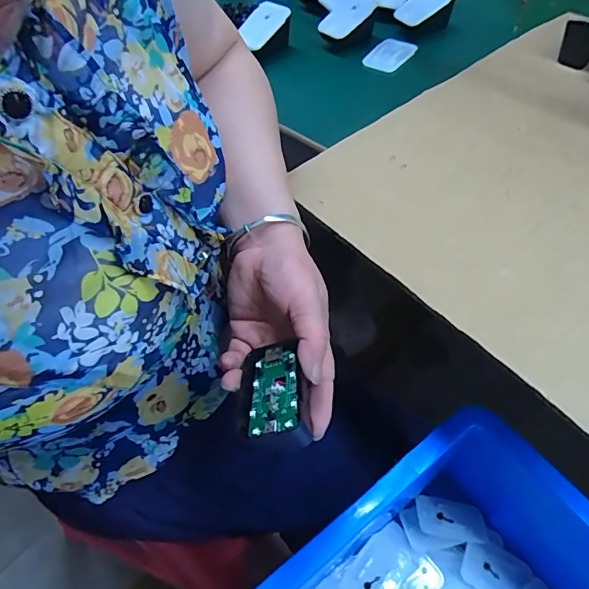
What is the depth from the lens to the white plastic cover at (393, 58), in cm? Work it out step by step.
Opposite edges: (362, 63), (417, 46)
True span across the line of sight ≈ 6.9 cm
Span in the image = √((417 - 362)² + (63 - 46)²) = 58 px
Focal length ≈ 460 px
Depth = focal length × true span / span in the image = 460 × 6.9 / 58 = 54.7 cm
